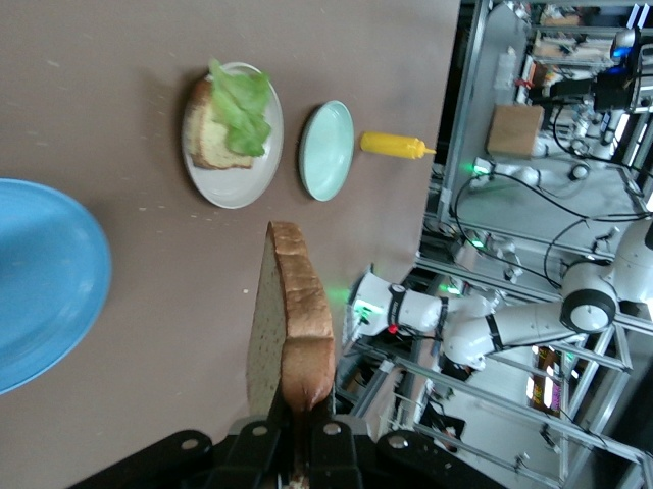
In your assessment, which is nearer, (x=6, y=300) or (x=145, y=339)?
(x=6, y=300)

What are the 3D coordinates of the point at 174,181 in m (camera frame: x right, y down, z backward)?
(-0.201, -0.087, -0.512)

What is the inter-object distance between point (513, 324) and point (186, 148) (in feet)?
3.014

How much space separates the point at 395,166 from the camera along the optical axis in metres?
1.280

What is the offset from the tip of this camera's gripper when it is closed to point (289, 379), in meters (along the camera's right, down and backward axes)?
(-0.003, -0.018, 0.031)

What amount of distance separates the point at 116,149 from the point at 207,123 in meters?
0.105

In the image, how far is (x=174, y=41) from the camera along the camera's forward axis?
45.8 cm

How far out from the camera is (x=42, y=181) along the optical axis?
14.65 inches

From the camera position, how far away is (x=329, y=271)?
1.026m

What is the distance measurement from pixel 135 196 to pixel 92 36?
167 millimetres

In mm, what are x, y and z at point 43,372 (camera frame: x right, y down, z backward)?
(-287, 124, -392)

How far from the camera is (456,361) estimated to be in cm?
108.8

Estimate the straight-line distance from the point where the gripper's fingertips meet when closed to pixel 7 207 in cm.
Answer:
34.3

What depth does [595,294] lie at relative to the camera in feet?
3.042

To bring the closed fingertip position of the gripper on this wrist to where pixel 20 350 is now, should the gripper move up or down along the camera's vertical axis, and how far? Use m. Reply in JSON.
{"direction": "down", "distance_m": 0.038}

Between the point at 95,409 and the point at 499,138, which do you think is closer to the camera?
the point at 95,409

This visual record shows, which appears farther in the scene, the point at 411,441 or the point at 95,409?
the point at 95,409

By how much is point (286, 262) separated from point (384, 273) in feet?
4.327

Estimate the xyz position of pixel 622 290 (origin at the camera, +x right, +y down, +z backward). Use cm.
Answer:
(71.1, 10.2, -95.1)

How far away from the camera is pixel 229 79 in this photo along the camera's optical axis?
47.1 centimetres

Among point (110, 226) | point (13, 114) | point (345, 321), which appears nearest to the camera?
point (13, 114)

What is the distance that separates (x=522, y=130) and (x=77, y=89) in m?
3.239

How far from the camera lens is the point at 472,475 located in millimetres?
95

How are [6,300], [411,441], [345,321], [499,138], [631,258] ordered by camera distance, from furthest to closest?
[499,138] → [345,321] → [631,258] → [6,300] → [411,441]

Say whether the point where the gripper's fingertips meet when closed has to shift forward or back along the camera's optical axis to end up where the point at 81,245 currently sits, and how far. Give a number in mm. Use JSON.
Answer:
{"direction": "forward", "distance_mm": 247}

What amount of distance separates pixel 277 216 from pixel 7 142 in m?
0.442

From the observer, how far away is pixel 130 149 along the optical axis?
1.456 ft
